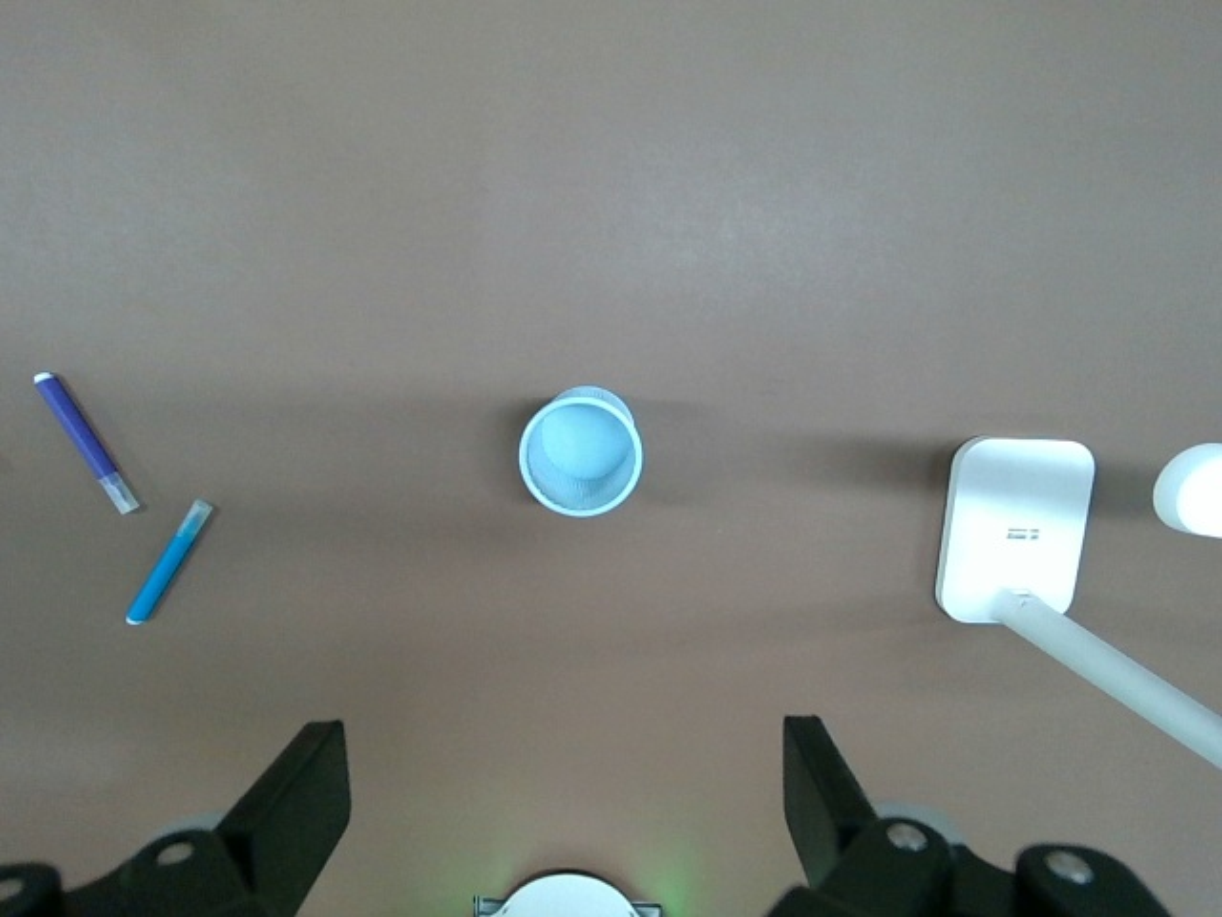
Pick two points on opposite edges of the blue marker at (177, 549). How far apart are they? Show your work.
Real size ~ 12.9 cm
Edge pixels: (133, 623), (205, 503)
Apparent size = sqrt((205 - 133)**2 + (623 - 503)**2) = 140 px
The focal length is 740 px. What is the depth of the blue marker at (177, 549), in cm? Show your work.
Depth = focal length * real size / apparent size = 740 * 12.9 / 140 = 68.2 cm
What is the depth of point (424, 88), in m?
0.573
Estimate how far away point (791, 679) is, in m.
0.686
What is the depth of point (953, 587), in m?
0.648
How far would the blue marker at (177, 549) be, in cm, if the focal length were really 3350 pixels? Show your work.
Depth = focal length * real size / apparent size = 3350 * 12.9 / 140 = 308.7 cm
